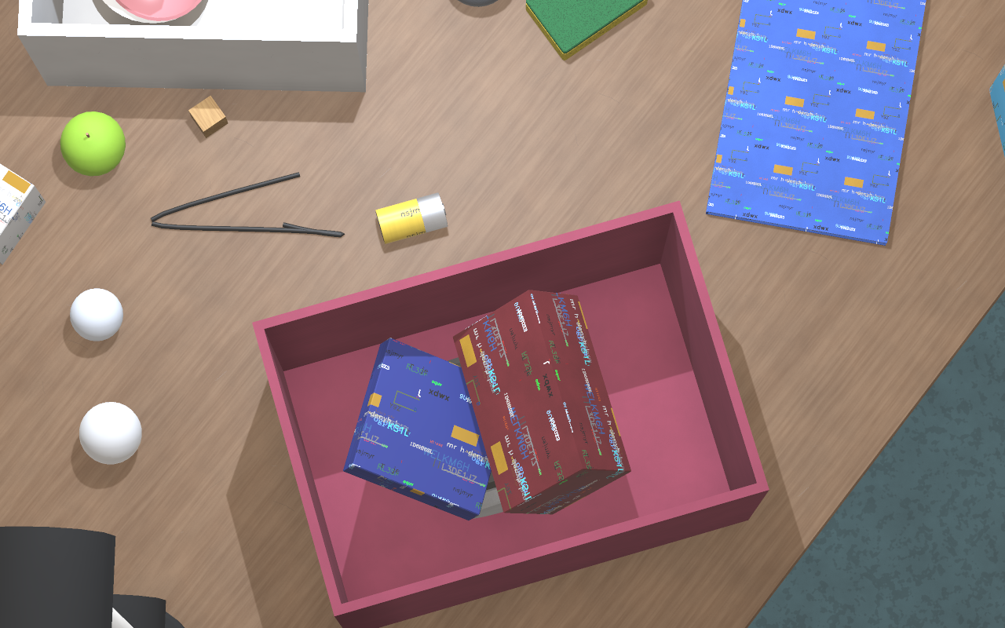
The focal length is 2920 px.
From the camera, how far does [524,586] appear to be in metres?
2.661

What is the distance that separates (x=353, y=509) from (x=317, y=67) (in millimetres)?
405

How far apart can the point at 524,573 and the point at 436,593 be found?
9.3 centimetres

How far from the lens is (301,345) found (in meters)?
2.598

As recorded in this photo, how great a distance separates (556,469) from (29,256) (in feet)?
1.884

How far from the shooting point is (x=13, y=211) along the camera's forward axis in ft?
8.718

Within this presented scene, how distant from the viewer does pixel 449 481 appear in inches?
100.40

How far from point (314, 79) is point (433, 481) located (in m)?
0.415

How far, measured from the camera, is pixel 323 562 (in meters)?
2.445

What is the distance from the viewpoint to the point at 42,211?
8.948ft

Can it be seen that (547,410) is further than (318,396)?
No

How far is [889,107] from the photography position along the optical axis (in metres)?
2.732

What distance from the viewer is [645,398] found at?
2.690m

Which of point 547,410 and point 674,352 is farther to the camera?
point 674,352

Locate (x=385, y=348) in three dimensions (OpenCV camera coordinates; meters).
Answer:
(-0.102, 0.031, 2.562)

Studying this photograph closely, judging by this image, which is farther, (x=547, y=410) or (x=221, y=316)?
(x=221, y=316)

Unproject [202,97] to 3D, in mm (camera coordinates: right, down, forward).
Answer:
(-283, -204, 2747)
